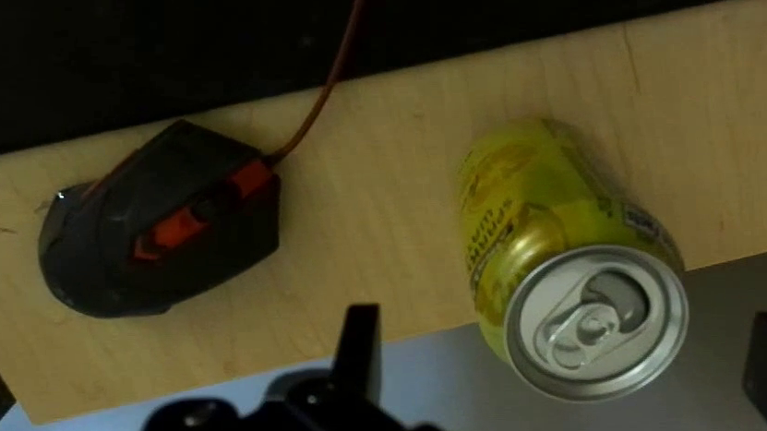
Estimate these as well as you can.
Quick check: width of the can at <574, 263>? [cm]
About 5.6 centimeters

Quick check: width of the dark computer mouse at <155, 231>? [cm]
About 6.0 centimeters

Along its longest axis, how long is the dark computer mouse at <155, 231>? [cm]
About 10.6 centimeters

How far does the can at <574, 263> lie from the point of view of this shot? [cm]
About 18.2 centimeters

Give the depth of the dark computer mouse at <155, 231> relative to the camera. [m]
About 0.268 meters

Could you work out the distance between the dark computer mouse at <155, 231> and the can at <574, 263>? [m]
About 0.173 meters

